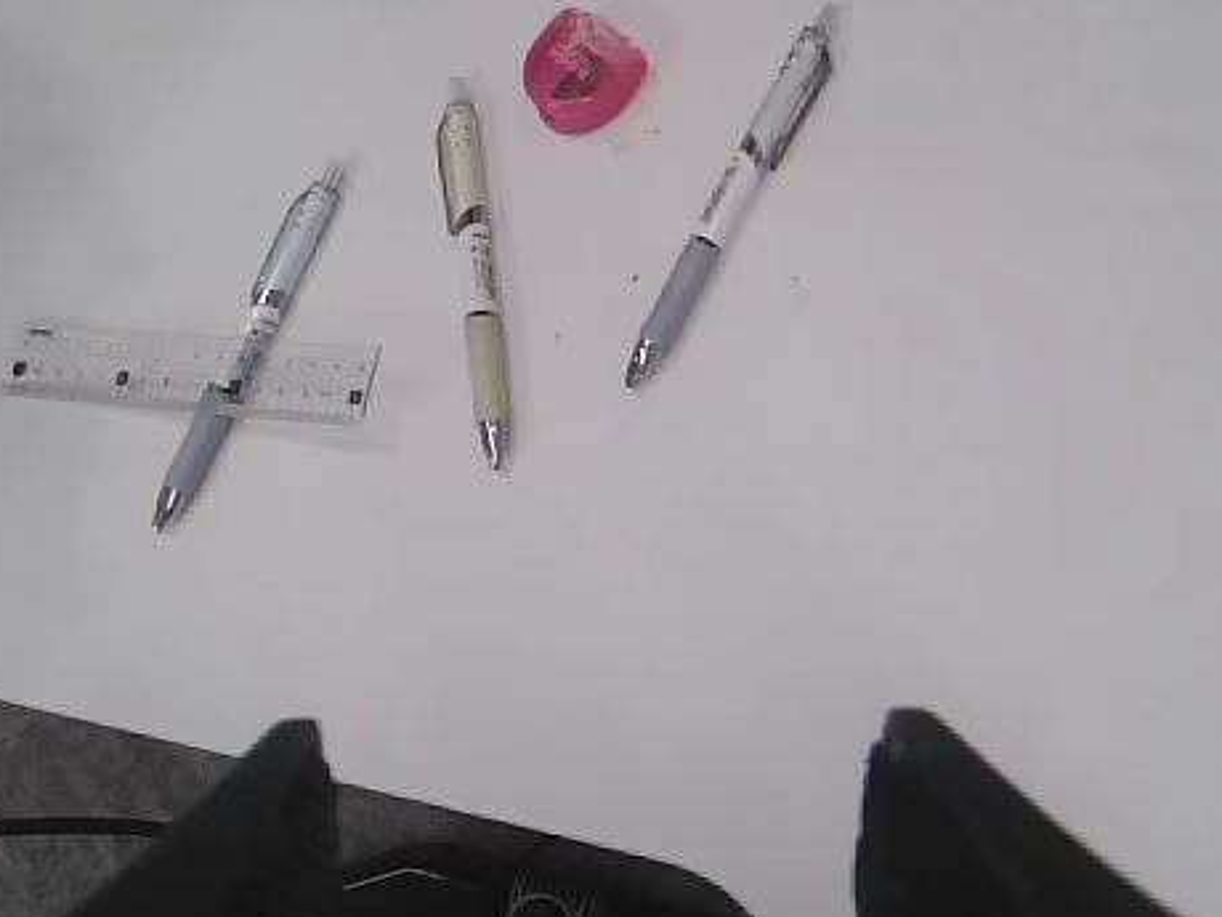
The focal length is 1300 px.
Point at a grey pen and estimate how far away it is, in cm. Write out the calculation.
Position in the image: (771, 131)
Edge pixels: (629, 387), (833, 20)
Size in the image = √((833 - 629)² + (387 - 20)²) = 420 px
Actual size ≈ 14.8 cm
Depth = focal length · actual size / size in the image = 1300 · 14.8 / 420 = 45.8 cm
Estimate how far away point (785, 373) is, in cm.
42.7
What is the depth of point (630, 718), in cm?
41.3
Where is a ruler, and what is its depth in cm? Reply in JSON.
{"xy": [62, 362], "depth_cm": 49.7}
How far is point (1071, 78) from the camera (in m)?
0.427
